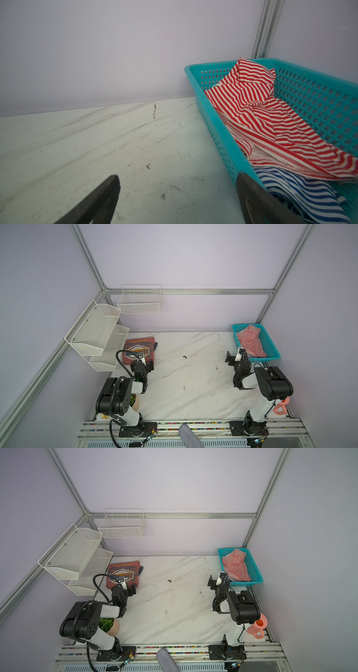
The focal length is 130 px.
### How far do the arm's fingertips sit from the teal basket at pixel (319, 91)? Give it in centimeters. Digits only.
32.3

